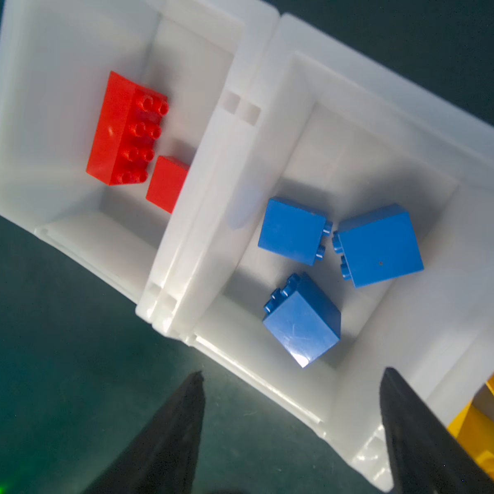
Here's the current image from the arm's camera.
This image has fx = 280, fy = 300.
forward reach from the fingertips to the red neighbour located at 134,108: 5.1 in
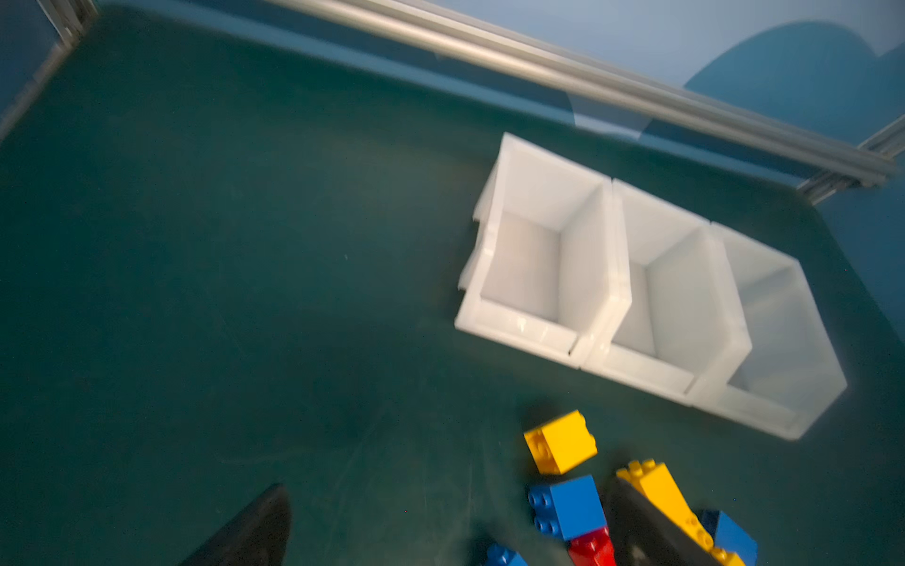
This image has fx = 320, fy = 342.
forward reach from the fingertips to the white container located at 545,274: 10.3 in
